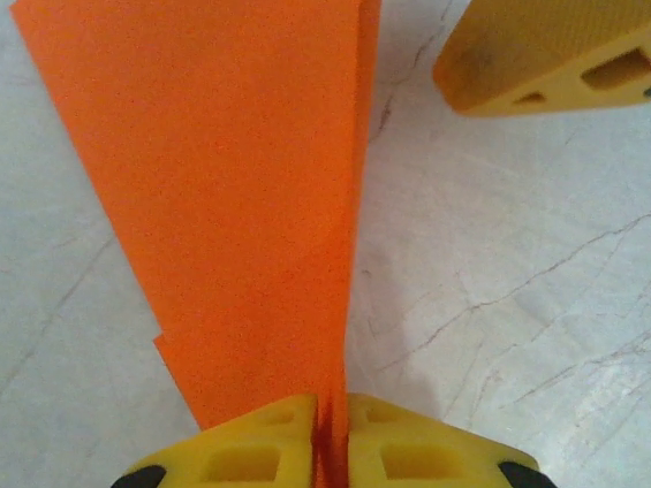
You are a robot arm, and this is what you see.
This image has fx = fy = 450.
How far is it from the spot at pixel (519, 206) over to the spot at pixel (81, 193) in mm? A rough figure will do. Digits only.
Answer:
116
Which one is closer up, the spot at pixel (378, 67) or the spot at pixel (65, 388)?
Answer:
spot at pixel (65, 388)
From the camera, how far is the spot at pixel (519, 206) in mm? A rough figure will do. Digits only.
Answer:
120
